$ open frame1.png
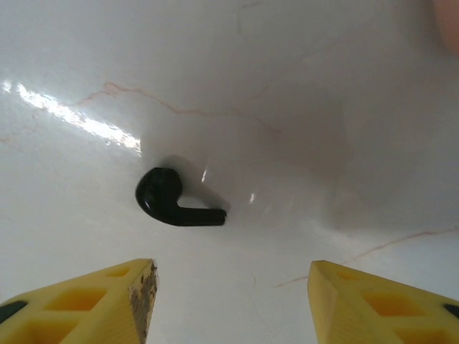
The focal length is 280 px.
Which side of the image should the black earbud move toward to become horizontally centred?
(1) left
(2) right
2
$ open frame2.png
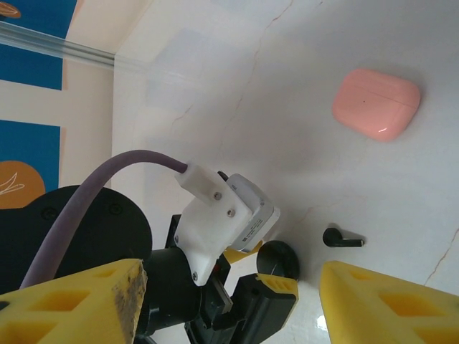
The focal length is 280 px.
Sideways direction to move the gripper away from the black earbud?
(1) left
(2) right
1
